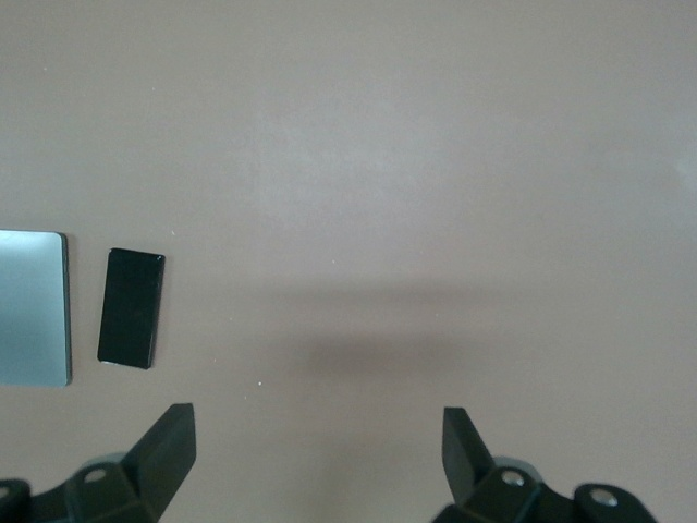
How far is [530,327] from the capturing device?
567 mm

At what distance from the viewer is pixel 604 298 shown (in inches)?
22.10

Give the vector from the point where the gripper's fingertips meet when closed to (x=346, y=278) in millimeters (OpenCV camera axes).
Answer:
(5, -40, 398)

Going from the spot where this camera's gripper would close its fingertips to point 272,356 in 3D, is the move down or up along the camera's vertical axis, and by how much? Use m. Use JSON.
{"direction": "down", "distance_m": 0.068}

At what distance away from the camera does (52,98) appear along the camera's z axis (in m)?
0.54

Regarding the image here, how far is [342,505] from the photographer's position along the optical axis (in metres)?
0.60

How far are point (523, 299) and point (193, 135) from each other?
48.5 centimetres

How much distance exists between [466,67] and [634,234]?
1.021 ft

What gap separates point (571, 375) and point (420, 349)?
8.28 inches

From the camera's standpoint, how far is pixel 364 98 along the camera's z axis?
0.54 meters

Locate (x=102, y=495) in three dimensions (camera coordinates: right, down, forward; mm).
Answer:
(-59, 55, 100)

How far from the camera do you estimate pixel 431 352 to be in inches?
22.50

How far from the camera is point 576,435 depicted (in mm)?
582

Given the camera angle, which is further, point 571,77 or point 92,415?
point 92,415

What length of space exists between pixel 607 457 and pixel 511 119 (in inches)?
19.05

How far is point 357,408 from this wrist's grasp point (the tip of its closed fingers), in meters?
0.44

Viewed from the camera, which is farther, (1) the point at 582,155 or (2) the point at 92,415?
(2) the point at 92,415

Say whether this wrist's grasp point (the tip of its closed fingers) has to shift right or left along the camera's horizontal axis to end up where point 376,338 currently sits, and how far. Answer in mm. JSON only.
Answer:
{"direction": "right", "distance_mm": 44}

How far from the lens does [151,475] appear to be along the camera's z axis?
0.12m

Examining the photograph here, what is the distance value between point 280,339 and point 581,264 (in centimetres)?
41.4

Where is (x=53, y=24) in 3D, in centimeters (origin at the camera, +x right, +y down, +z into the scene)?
(-37.7, -30.3, 53.0)

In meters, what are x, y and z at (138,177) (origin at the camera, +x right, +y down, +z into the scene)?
(-0.279, -0.113, 0.550)

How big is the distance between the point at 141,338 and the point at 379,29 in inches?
19.97

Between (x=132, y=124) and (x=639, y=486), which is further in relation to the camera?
(x=639, y=486)

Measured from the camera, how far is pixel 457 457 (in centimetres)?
12.8
